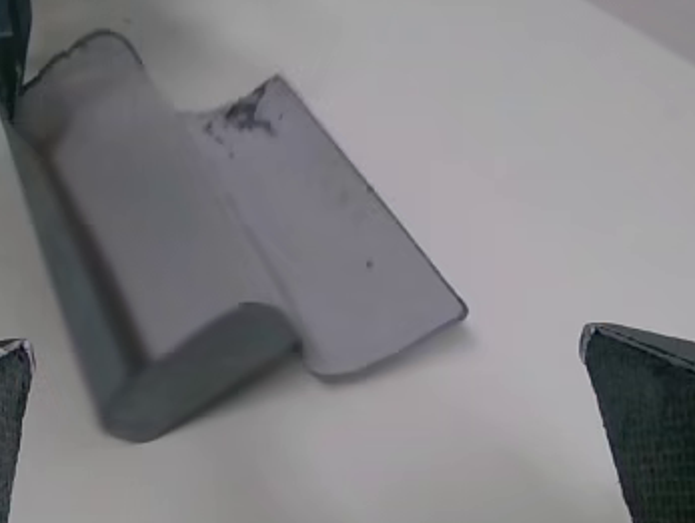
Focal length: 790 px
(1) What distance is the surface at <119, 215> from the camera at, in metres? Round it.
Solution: Roughly 0.26 metres from the viewpoint.
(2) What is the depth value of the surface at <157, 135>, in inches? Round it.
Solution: Around 11 inches.
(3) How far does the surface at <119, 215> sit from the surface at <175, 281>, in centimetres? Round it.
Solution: I get 4 centimetres.
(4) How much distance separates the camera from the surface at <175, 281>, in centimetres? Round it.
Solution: 23 centimetres.
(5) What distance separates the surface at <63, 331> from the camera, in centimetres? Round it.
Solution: 24 centimetres from the camera.
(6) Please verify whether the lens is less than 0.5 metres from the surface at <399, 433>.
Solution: yes
